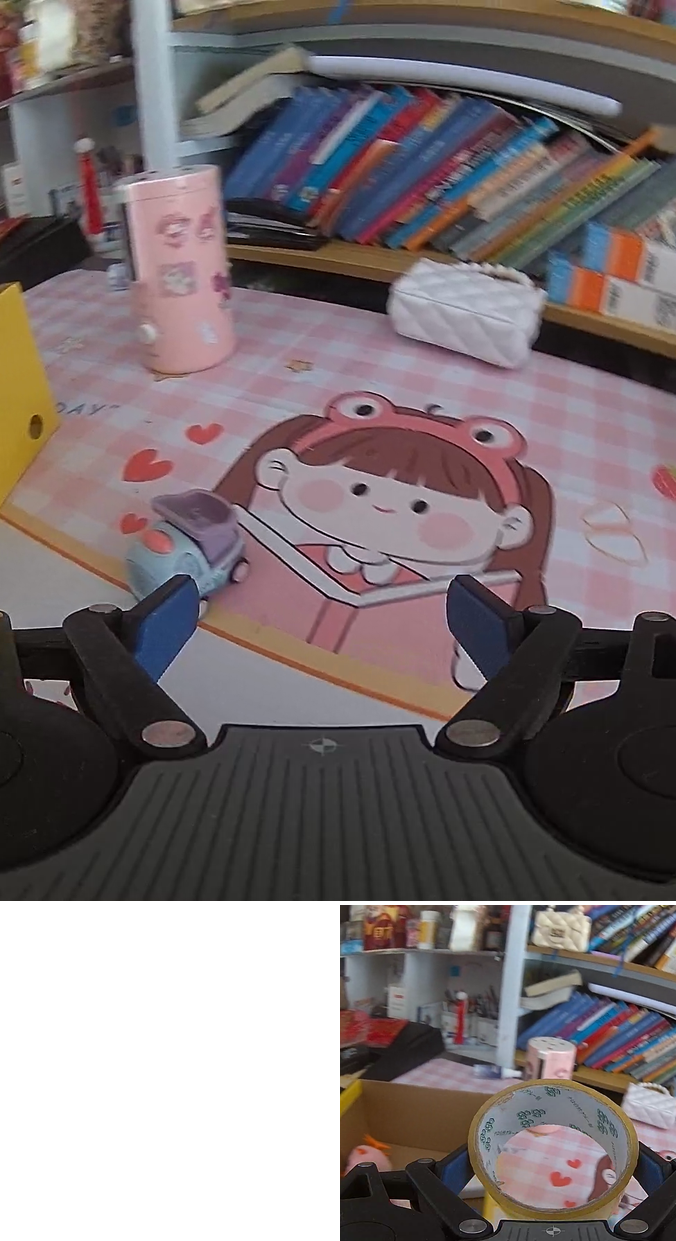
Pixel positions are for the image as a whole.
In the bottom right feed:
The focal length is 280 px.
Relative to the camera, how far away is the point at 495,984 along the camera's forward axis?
950 millimetres

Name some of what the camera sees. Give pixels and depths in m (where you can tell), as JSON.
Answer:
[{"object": "pink plush toy", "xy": [366, 1157]}, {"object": "open yellow cardboard box", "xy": [394, 1114], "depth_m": 0.404}, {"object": "keyboard", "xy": [351, 1047], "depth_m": 0.675}]

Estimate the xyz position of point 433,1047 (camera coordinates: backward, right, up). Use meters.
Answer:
(-0.781, -0.219, 0.074)

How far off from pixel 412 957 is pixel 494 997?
31.7 centimetres

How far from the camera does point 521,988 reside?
641mm

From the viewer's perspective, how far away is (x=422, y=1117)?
0.402 meters

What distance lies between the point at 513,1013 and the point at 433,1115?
1.156ft

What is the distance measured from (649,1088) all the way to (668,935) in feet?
1.249

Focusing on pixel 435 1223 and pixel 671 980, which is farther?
pixel 671 980

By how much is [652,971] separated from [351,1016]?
0.946m

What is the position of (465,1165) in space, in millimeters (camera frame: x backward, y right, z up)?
(-118, -20, -41)

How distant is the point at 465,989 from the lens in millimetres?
1013

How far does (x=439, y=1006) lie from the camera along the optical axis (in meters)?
0.964

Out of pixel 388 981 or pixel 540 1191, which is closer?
pixel 540 1191

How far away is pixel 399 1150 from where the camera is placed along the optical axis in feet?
1.380

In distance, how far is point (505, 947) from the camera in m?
0.713

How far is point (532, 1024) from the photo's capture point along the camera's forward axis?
73.9cm

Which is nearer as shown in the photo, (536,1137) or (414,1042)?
(536,1137)
